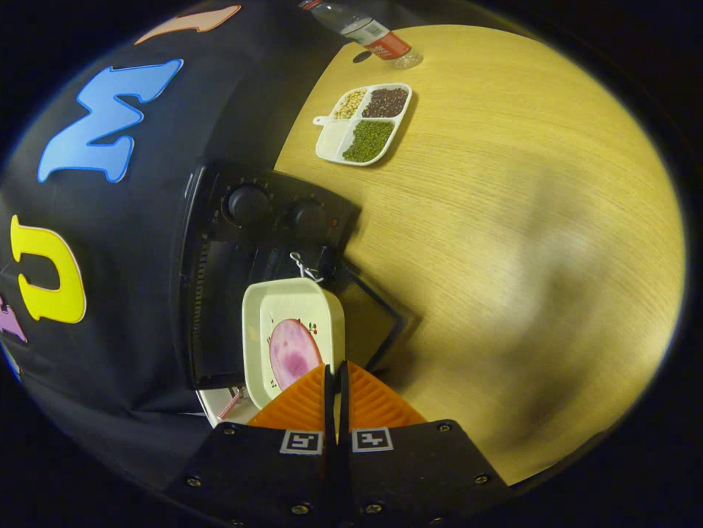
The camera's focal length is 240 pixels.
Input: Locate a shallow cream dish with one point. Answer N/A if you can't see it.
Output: (255,337)
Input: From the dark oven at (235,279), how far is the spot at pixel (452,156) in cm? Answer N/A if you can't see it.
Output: 27.1 cm.
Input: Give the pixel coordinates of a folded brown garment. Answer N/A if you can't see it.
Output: N/A
